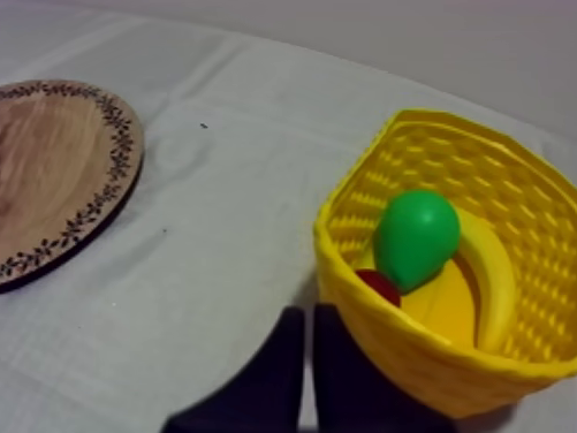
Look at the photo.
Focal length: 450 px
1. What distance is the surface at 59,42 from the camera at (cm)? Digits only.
55.3
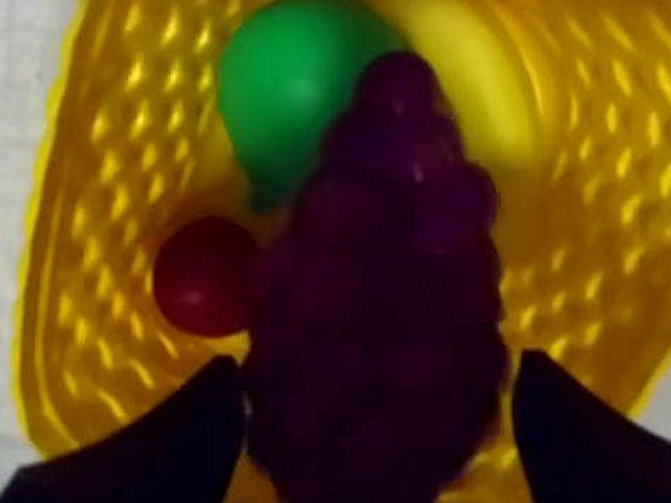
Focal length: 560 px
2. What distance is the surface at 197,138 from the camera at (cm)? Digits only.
18.9
